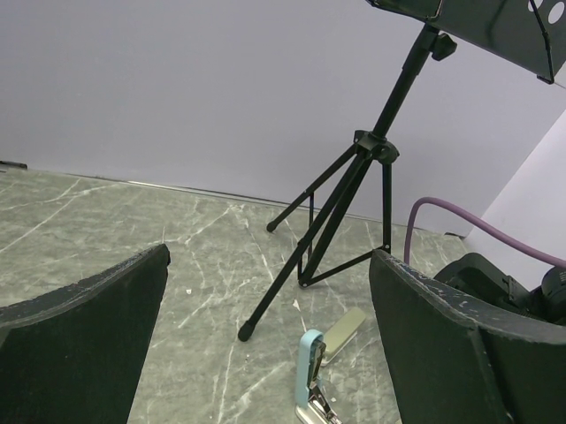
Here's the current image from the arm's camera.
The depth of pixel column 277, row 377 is 46 cm.
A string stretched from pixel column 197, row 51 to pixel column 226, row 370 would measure 52 cm.
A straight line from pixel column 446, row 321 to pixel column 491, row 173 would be 99 cm long.
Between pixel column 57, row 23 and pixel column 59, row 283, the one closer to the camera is pixel column 59, row 283.
